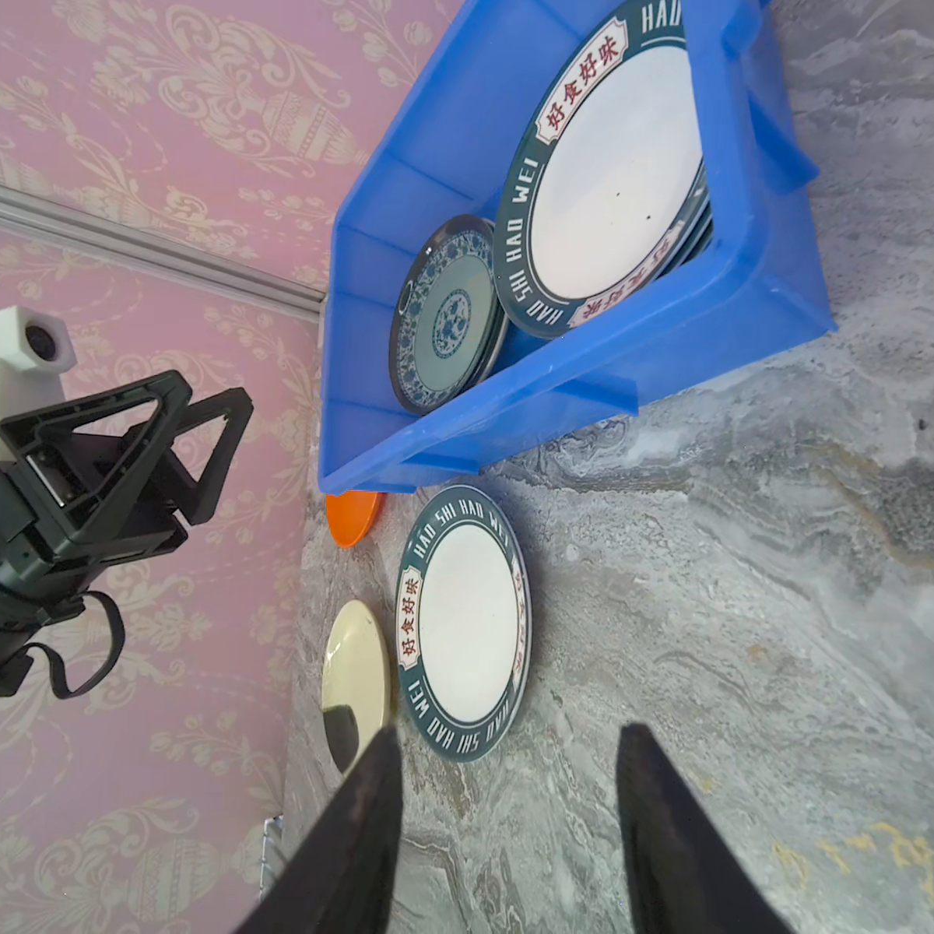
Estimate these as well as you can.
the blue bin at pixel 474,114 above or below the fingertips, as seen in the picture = above
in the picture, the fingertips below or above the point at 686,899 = above
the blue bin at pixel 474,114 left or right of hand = left
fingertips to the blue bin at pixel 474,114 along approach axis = 14.6 in
